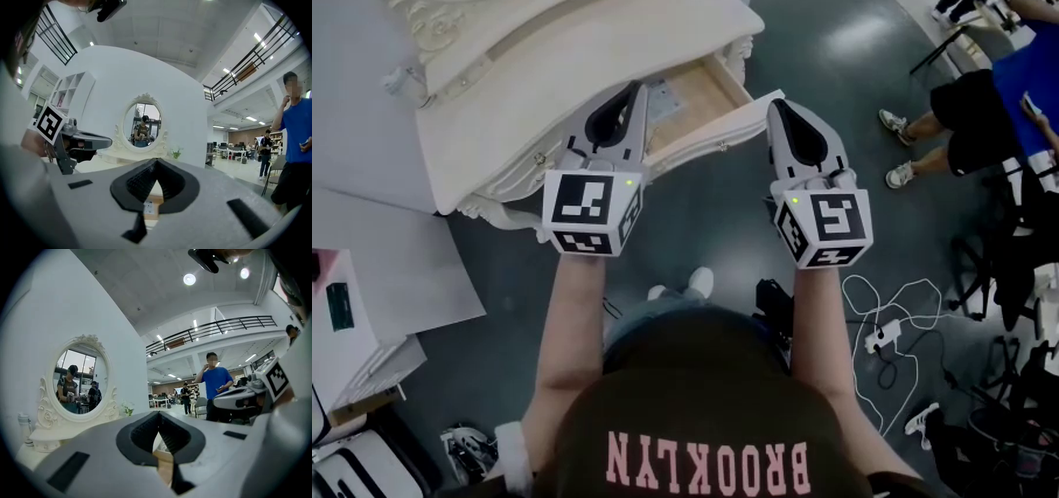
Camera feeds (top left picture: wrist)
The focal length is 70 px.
the point at (103, 93) further from lens than the point at (112, 158)
Answer yes or no.
Yes.
How far into the scene is the point at (155, 56), counting from the camera?
3628 mm.
the point at (134, 58) further than 800 mm from cam
Answer yes or no.
Yes.
Would you say the point at (106, 128) sits under 500 mm away from the camera? Answer yes or no.
No.
What distance is the point at (144, 165) from the camera at?
82 mm.
Estimate how far from the lens the point at (161, 114) is.
867 mm.
